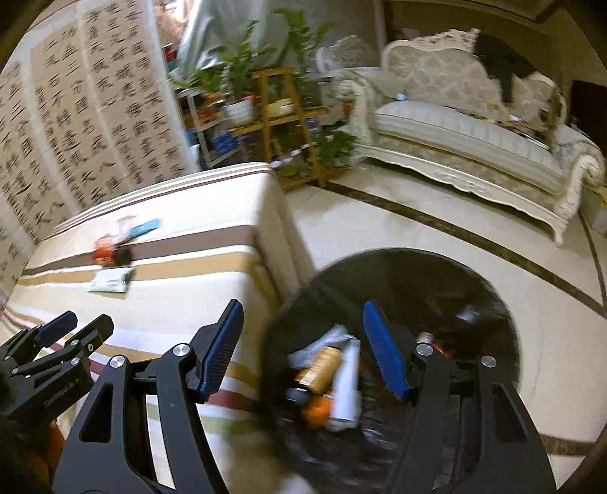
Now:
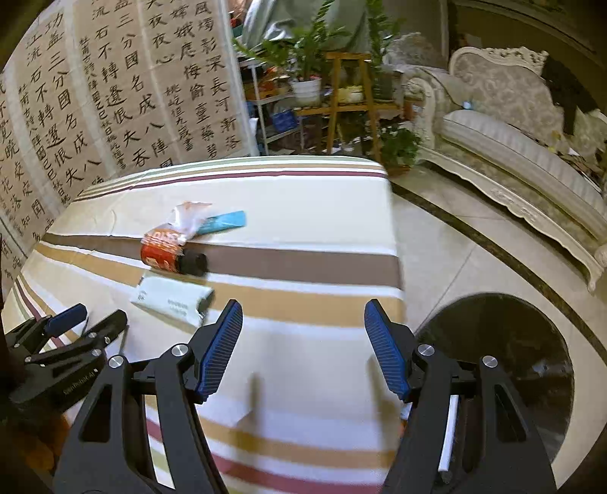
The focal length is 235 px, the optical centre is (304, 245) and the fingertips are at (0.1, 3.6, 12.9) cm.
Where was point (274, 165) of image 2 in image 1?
[186, 182]
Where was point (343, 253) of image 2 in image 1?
[211, 230]
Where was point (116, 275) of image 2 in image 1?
[79, 279]
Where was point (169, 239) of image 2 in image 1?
[107, 241]
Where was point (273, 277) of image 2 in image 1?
[168, 254]
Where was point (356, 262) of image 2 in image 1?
[220, 234]
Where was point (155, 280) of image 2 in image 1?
[102, 272]
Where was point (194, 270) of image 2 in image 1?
[124, 260]
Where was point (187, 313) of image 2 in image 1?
[117, 284]
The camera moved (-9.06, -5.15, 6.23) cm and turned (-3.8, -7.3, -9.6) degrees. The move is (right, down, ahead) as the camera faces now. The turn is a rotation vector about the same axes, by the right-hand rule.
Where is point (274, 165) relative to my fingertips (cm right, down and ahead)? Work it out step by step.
Match in image 1: (186, 182)
Lens distortion: too large to triangulate
Depth ≈ 30.1 cm
Right of the camera ≈ -4.0 cm
Down from the camera ≈ -10.8 cm
Offset = (right, down, depth) − fingertips = (-4.0, -10.8, 30.1) − (0.1, 3.6, 12.9) = (-4.1, -14.4, 17.2) cm
Between the fingers? no
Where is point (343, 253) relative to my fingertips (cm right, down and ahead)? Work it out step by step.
Match in image 1: (211, 230)
Lens distortion: small
With the camera's turn undone = (211, 230) rotated by (3.8, 7.3, 9.6) degrees = (248, 203)
Shift in x = 248 − 343 = -95 px
Pixels from centre = 248 − 304 = -56 px
Depth = (focal length × move right − pixels from centre × move ahead) ÷ shift = (235 × (-9.06) − (-56) × 6.23) ÷ (-95) = (-2129.1 − (-348.88)) ÷ (-95) = -1780.22 ÷ (-95) = 18.7 cm
Right of the camera = (x − centre x) × depth ÷ focal length = (343 − 304) × 18.7 ÷ 235 = 3.1 cm
Down from the camera = (y − centre y) × depth ÷ focal length = (253 − 245) × 18.7 ÷ 235 = 0.6 cm
Offset = (right, down, depth) − fingertips = (3.1, 0.6, 18.7) − (0.1, 3.6, 12.9) = (3.0, -3.0, 5.8) cm
Between the fingers? no
